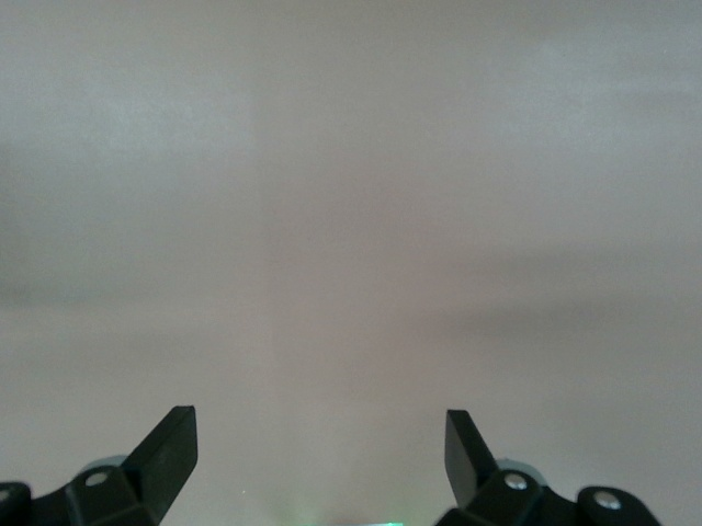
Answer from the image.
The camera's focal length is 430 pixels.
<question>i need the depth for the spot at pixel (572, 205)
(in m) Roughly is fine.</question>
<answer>0.56 m</answer>
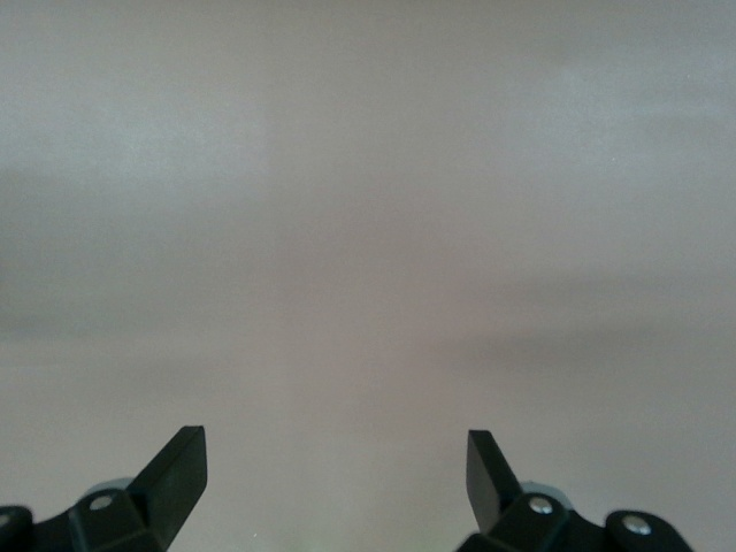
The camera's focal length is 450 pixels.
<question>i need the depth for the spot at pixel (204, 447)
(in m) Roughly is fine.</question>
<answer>0.16 m</answer>
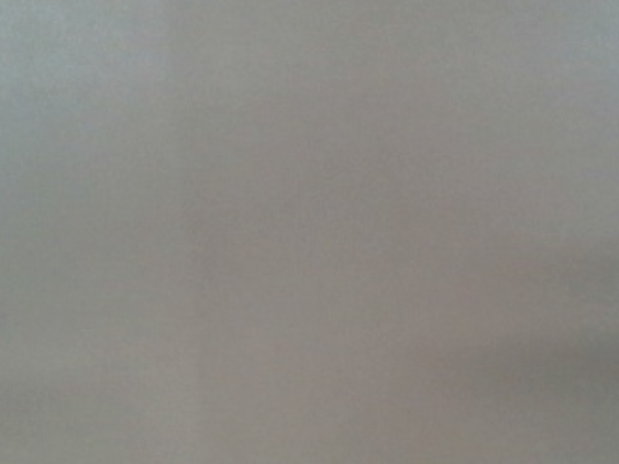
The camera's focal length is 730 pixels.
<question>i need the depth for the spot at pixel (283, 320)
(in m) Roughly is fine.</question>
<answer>0.58 m</answer>
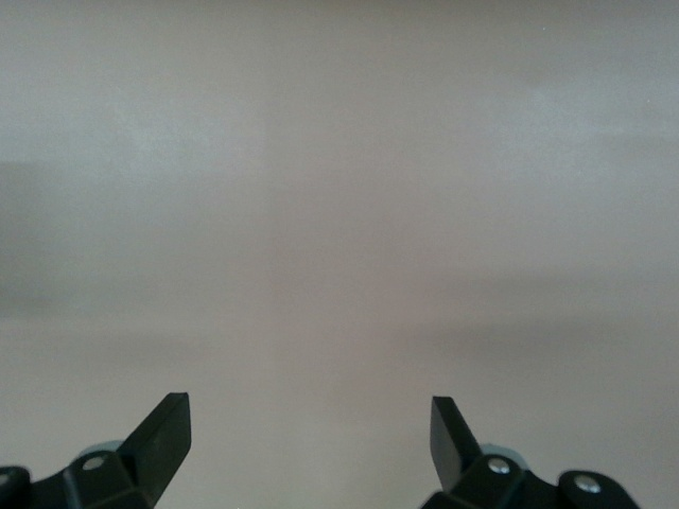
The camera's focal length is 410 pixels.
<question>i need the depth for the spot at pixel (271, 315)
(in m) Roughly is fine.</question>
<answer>0.58 m</answer>
